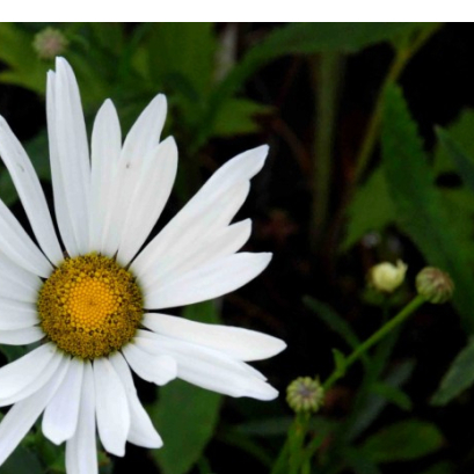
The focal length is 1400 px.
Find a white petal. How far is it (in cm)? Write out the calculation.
Pixel: (70, 153)
Opposite edges: (60, 58), (81, 253)
Apparent size = sqrt((81 - 60)^2 + (253 - 58)^2) = 196 px
Real size ≈ 3.5 cm
Depth = focal length * real size / apparent size = 1400 * 3.5 / 196 = 25.0 cm
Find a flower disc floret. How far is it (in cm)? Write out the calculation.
Pixel: (90, 306)
Opposite edges: (42, 327), (138, 287)
Apparent size = sqrt((138 - 42)^2 + (327 - 287)^2) = 104 px
Real size ≈ 1.9 cm
Depth = focal length * real size / apparent size = 1400 * 1.9 / 104 = 25.6 cm
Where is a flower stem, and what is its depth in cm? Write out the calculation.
Pixel: (374, 340)
Opposite edges: (322, 386), (422, 296)
Apparent size = sqrt((422 - 322)^2 + (386 - 296)^2) = 135 px
Real size ≈ 2.5 cm
Depth = focal length * real size / apparent size = 1400 * 2.5 / 135 = 25.9 cm
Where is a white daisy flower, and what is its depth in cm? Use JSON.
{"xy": [93, 281], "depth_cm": 26.3}
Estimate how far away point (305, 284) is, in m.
0.398
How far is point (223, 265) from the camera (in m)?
0.242
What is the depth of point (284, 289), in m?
0.397
